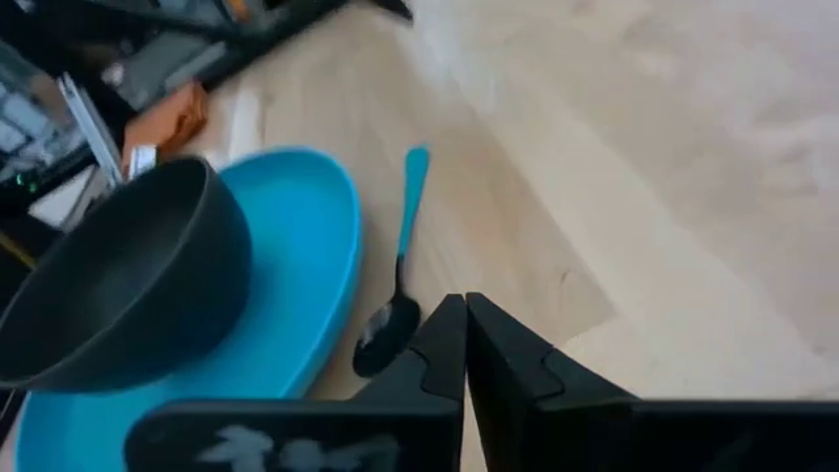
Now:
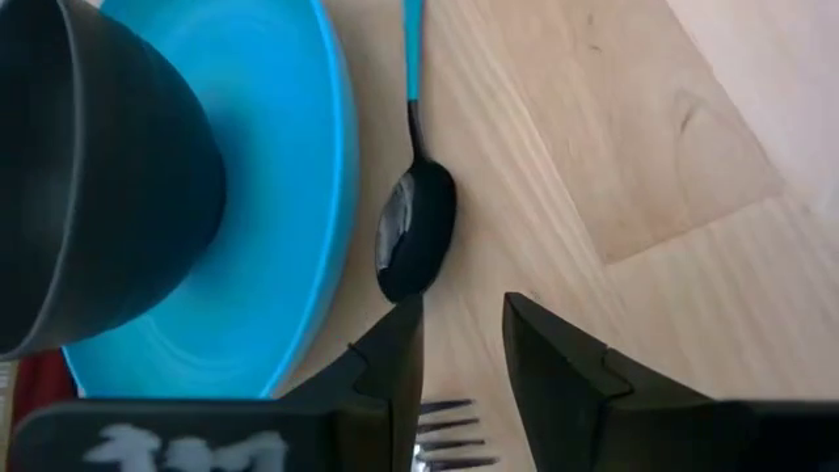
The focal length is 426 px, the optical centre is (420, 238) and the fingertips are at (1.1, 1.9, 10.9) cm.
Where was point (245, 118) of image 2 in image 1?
[280, 254]
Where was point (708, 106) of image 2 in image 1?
[575, 271]
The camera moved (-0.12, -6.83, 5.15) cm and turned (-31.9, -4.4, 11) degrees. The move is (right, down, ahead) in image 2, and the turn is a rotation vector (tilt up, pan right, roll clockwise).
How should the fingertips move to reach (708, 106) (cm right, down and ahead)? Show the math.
Same point in image 1: (575, 271)
Lens distortion: small
Corrected for the turn = (575, 271) rotated by (31.9, 4.4, -11) degrees = (619, -28)
Shift in y = -28 - 106 = -134 px
Pixels from centre = -28 - 238 = -266 px
Depth = (focal length × move down - pixels from centre × move ahead) / shift = (426 × (-6.83) - (-266) × 5.15) / (-134) = (-2909.58 - (-1369.9)) / (-134) = -1539.68 / (-134) = 11.5 cm
Right of the camera = (x - centre x) × depth / focal length = (708 - 420) × 11.5 / 426 = 7.8 cm
Down from the camera = (y - centre y) × depth / focal length = (106 - 238) × 11.5 / 426 = -3.6 cm
Offset = (right, down, depth) - fingertips = (7.8, -3.6, 11.5) - (1.1, 1.9, 10.9) = (6.7, -5.5, 0.6) cm
Between the fingers? no
